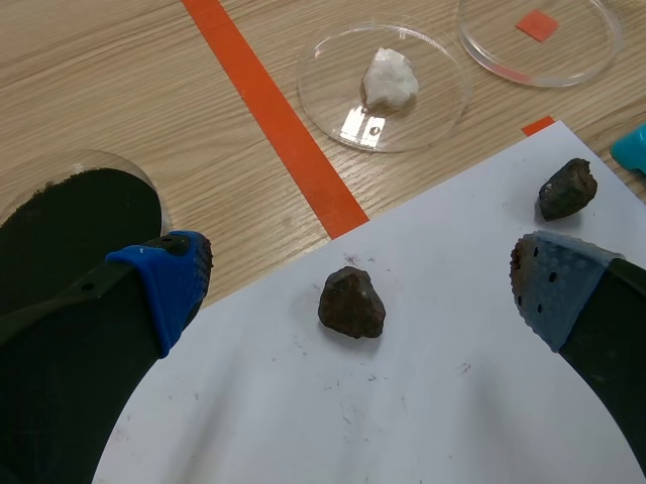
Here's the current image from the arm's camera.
Question: Does the dark rock @ column 352, row 300 or the point at column 52, row 412 sit farther from the camera?
Answer: dark rock @ column 352, row 300

Question: distance camera the point at column 57, row 170
Use m. Number only.
Answer: 0.190

Question: camera to the point at column 593, row 135 distance pls
Use m. Number only.
Answer: 0.202

Question: What's the camera depth reading for the point at column 382, row 34 (m)? Number only.
Answer: 0.231

Question: How far back from the lens is the point at column 347, row 271 (m)? Number only.
Answer: 0.152

